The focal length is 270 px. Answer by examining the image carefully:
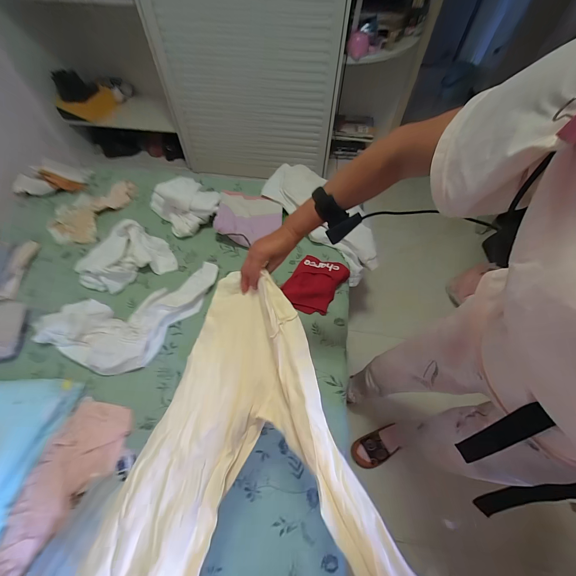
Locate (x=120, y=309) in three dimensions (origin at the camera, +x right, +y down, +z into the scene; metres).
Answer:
(-0.562, 0.072, 0.901)

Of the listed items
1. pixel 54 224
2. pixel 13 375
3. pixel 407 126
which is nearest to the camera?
pixel 407 126

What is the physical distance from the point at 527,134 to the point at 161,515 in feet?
2.256

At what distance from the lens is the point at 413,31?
1742 mm

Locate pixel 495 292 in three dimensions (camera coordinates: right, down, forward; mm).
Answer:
(359, 7, 466)

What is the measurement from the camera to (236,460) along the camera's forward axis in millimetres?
514

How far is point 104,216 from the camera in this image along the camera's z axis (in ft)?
3.759

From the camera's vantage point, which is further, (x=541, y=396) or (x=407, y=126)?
(x=407, y=126)

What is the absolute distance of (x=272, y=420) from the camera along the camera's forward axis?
489 millimetres

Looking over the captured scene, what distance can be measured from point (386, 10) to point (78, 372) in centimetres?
253.0

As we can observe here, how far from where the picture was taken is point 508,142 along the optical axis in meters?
0.236

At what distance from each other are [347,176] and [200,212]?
787mm

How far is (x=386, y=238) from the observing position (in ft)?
4.627

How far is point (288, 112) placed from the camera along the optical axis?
159.9 cm

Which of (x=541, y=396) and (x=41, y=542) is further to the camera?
(x=41, y=542)

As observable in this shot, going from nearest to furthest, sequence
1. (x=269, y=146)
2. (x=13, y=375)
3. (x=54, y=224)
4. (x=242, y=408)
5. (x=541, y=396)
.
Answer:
(x=541, y=396) < (x=242, y=408) < (x=13, y=375) < (x=54, y=224) < (x=269, y=146)

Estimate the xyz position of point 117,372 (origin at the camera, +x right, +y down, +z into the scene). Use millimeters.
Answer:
(-508, 253, 801)

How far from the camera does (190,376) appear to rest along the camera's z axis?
1.747 ft

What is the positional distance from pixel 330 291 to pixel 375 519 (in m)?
0.624

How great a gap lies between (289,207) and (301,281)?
36.8 cm

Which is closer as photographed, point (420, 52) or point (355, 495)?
point (355, 495)

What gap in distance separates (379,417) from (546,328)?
1.017 m

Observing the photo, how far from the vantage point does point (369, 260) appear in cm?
107.2
